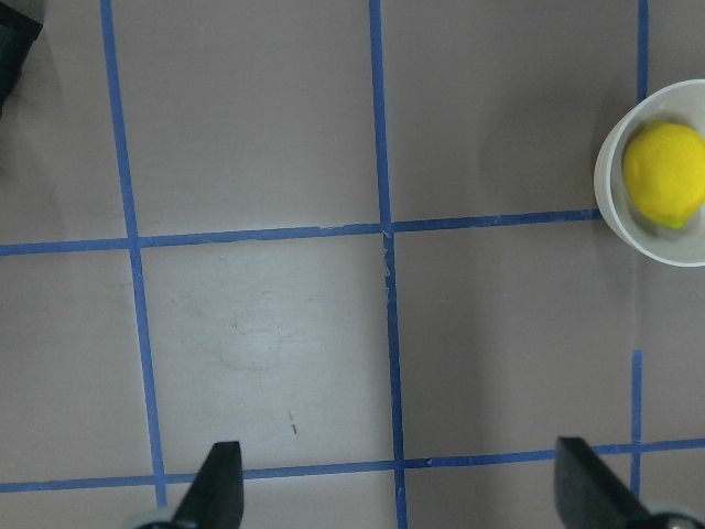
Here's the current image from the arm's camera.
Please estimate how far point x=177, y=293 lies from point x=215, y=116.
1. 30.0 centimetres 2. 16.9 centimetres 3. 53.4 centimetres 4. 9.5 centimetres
2
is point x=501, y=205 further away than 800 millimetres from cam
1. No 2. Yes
1
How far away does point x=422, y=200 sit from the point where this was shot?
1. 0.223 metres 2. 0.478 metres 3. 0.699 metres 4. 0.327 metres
2
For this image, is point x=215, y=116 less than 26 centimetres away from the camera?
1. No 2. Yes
1
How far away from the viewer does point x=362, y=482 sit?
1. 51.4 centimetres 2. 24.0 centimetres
1
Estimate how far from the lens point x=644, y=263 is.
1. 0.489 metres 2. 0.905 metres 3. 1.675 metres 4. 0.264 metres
1
